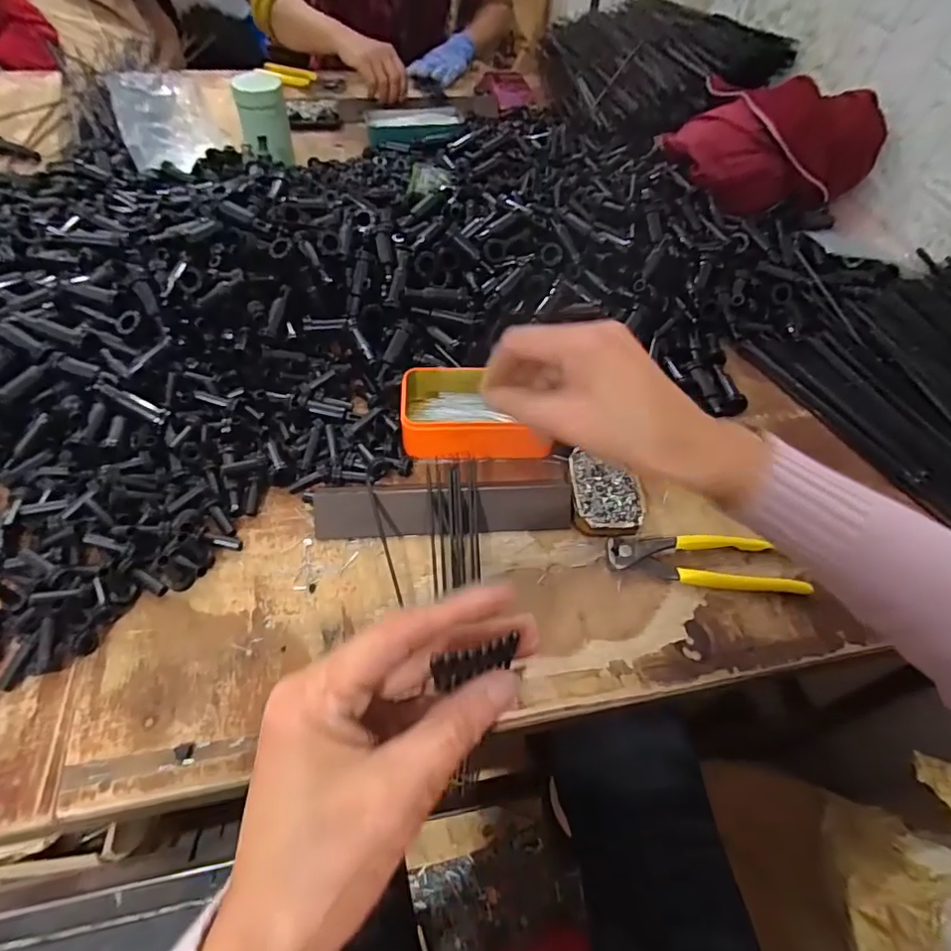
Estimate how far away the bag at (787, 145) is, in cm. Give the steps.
Opposite edges: (660, 141), (886, 137)
True size ≈ 28.4 cm
Size in pixels = √((886 − 660)² + (141 − 137)²) = 226 px
Focal length ≈ 570 px
Depth = focal length × true size ÷ size in pixels = 570 × 28.4 ÷ 226 = 71.6 cm
